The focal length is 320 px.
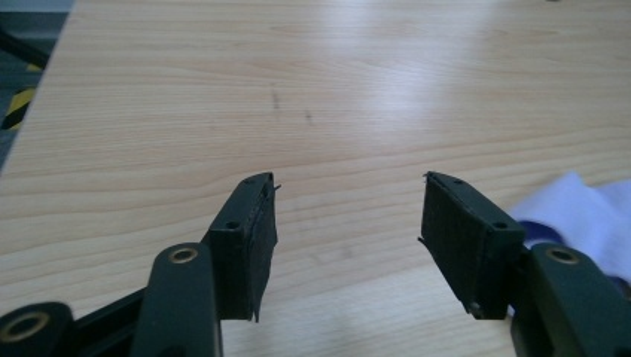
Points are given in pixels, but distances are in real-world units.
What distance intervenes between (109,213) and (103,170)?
0.029m

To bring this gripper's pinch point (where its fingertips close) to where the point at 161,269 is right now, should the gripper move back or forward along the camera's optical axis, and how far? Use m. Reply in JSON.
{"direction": "back", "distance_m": 0.050}

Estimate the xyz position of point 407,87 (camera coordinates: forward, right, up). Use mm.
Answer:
(257, 73, 73)

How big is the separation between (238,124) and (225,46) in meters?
0.092

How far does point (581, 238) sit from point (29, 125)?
315 millimetres

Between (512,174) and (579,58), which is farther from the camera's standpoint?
(579,58)

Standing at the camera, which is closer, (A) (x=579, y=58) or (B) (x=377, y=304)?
(B) (x=377, y=304)

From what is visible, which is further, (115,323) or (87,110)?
(87,110)

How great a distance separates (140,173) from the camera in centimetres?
17.5

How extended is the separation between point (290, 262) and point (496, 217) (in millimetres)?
103

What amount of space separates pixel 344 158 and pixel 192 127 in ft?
0.316

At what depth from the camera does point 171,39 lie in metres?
0.257

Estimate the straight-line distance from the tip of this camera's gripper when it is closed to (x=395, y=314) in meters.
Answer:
0.069

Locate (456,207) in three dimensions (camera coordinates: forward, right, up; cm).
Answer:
(8.1, 3.5, -0.7)

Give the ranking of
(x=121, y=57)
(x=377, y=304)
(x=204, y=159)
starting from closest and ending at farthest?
(x=377, y=304) < (x=204, y=159) < (x=121, y=57)

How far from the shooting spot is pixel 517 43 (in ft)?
1.089

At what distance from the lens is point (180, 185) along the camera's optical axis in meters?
0.174

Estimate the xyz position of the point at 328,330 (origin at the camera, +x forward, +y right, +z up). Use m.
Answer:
(0.138, 0.005, -0.065)

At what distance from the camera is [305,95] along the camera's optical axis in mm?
234

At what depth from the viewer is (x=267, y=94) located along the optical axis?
22.9 centimetres

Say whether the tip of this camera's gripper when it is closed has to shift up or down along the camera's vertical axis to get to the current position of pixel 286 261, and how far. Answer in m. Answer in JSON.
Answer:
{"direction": "down", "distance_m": 0.032}

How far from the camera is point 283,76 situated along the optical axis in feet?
0.803

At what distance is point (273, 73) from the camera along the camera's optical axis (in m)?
0.246

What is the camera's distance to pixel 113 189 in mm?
167

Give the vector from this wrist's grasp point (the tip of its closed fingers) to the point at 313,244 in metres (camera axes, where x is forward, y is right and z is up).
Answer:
(0.049, -0.011, -0.026)

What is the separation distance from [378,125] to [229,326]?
15.5cm

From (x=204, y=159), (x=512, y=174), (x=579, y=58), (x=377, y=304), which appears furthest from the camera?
(x=579, y=58)
